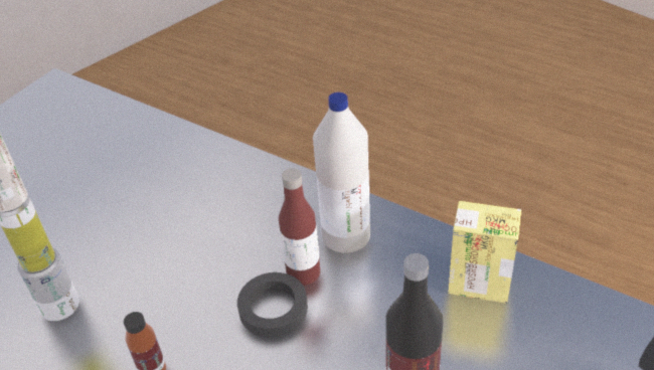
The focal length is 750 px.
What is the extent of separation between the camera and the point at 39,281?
3.891ft

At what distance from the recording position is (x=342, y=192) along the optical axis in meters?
1.230

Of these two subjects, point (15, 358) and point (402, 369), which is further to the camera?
point (15, 358)

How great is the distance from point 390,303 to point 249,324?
23.6 cm

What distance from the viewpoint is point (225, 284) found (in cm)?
129.9

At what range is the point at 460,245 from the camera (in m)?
1.168

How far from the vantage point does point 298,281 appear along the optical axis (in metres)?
1.263

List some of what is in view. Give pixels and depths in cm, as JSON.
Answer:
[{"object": "bottle", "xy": [342, 177], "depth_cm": 120.7}, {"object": "box", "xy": [483, 250], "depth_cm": 116.3}]

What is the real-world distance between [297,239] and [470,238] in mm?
273

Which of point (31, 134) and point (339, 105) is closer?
point (339, 105)

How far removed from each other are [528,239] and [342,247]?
123.6 centimetres

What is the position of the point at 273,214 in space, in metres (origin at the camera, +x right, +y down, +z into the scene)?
(-0.101, 0.056, 1.413)

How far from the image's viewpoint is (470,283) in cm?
122.3

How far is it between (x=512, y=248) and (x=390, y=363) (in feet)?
0.877

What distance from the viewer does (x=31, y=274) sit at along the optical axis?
117.9 cm

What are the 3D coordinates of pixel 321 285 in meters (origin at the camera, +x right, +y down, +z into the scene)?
(-0.009, 0.171, 1.285)

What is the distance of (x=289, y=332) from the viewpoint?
121.7cm
